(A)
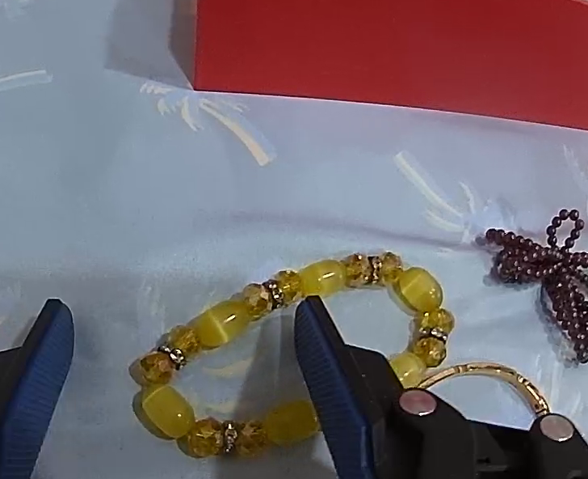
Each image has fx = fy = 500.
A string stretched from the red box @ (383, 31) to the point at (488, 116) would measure 7.0cm.
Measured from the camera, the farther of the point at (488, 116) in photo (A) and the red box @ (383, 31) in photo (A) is the point at (488, 116) in photo (A).
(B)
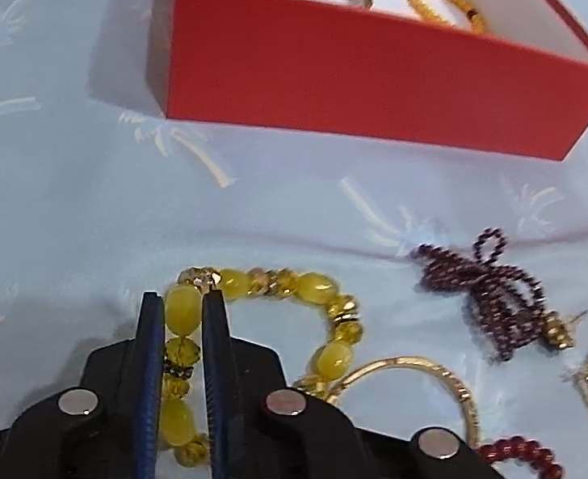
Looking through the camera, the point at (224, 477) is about 7.1cm away.
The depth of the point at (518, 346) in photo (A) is 14.5cm.
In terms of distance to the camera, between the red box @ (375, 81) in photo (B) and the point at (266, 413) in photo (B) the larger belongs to the red box @ (375, 81) in photo (B).
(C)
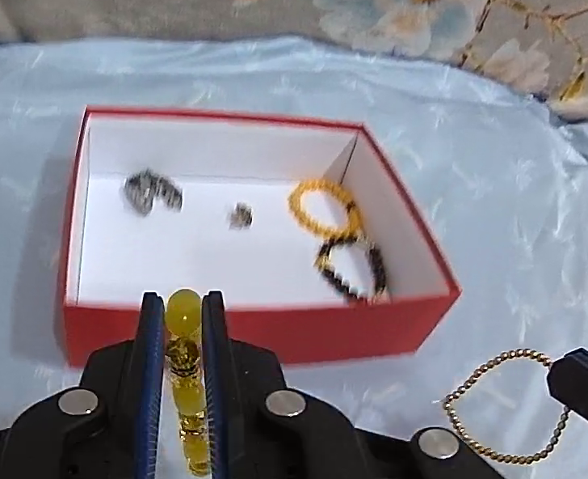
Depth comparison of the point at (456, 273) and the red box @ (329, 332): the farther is the point at (456, 273).
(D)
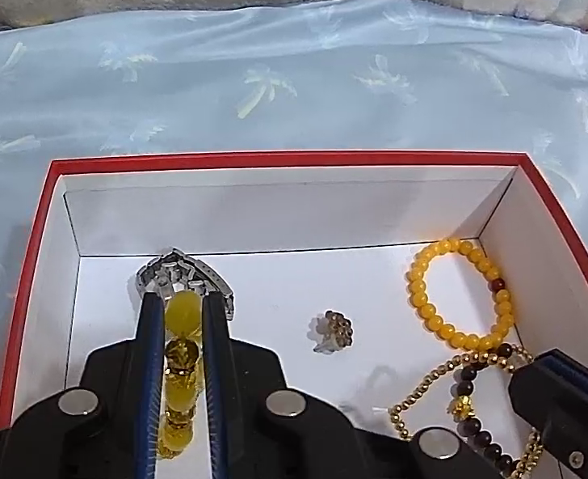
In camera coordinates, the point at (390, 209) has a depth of 24.7cm.
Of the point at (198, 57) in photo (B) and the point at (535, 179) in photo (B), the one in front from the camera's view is the point at (198, 57) in photo (B).
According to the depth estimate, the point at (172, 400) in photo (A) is 11.2cm from the camera.
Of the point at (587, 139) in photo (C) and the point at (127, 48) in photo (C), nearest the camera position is the point at (127, 48) in photo (C).
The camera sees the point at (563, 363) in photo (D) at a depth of 13.9cm.
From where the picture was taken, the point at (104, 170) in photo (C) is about 37.9cm away.
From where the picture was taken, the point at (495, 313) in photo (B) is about 18.3cm away.
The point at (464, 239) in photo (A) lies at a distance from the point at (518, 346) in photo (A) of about 4.1cm.
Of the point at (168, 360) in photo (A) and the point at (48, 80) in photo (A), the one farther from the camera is the point at (48, 80) in photo (A).
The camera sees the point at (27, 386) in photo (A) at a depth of 8.2cm.
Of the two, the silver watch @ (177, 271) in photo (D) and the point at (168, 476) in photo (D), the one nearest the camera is the point at (168, 476) in photo (D).
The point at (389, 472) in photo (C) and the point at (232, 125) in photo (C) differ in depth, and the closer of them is the point at (389, 472) in photo (C).
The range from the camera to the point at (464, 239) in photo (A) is 16.4cm.
